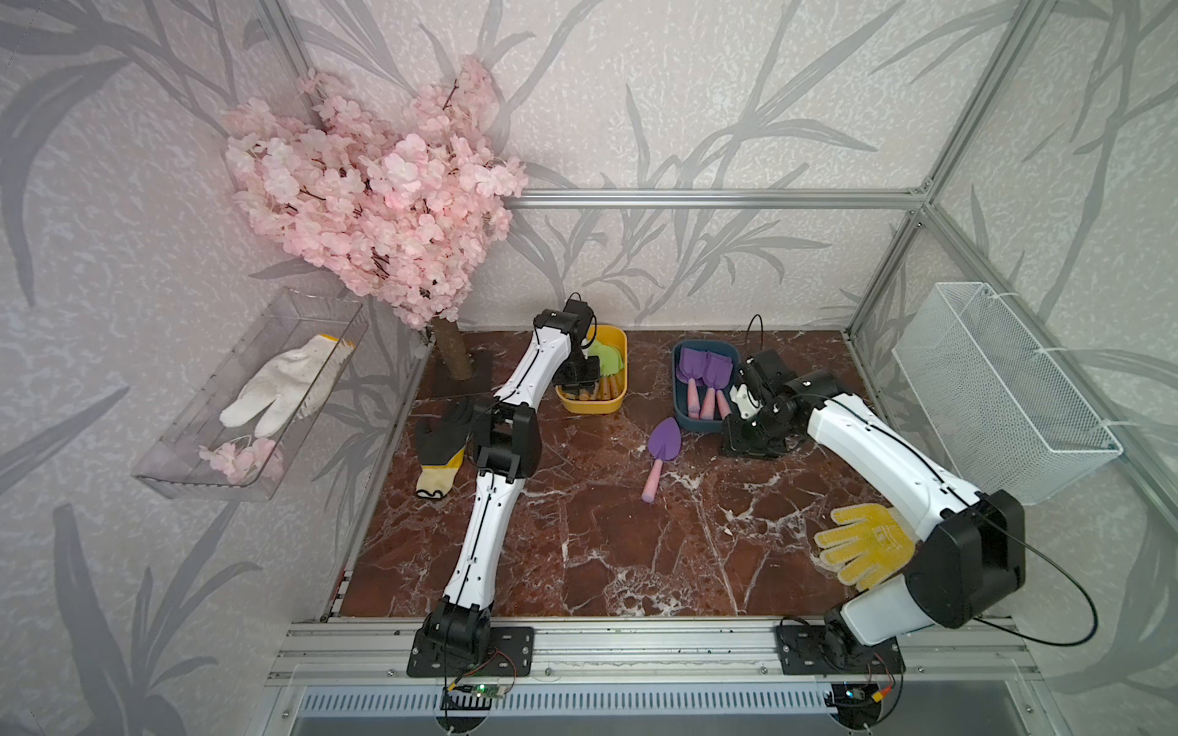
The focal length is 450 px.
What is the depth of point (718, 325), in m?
1.27
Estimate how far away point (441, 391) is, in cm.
109.7
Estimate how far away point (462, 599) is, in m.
0.66
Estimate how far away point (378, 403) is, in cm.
106.3
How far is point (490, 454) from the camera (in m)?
0.70
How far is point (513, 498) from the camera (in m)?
0.71
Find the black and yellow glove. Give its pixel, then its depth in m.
(434, 417), 1.057 m
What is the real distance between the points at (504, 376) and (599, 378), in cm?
30.0
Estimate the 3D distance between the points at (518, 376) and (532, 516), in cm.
33.7
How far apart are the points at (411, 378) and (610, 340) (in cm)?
53.3
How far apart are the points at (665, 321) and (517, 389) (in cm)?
64.7
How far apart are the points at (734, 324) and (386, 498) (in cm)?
96.0
